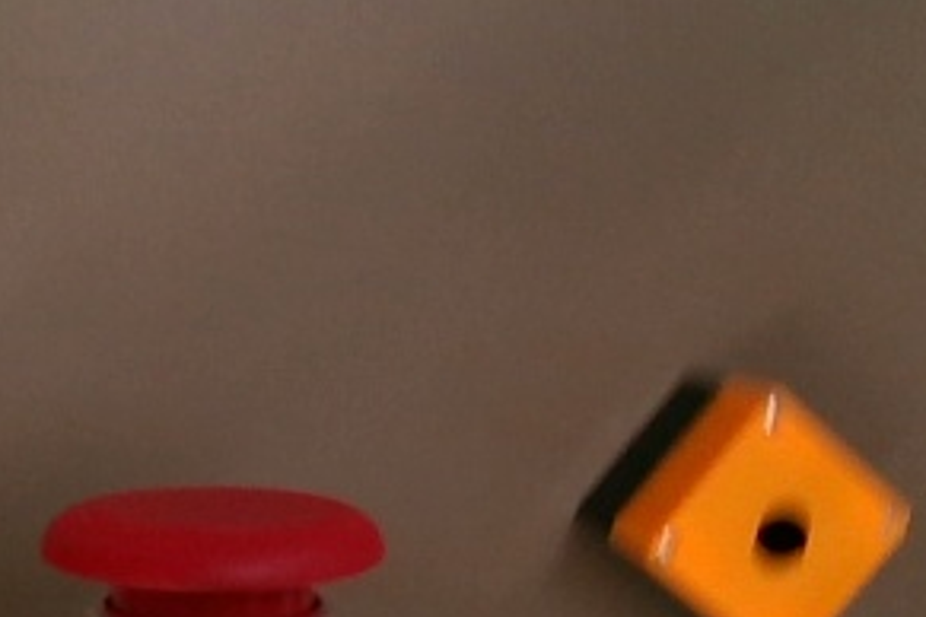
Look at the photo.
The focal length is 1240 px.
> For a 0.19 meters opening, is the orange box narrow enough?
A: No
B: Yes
B: Yes
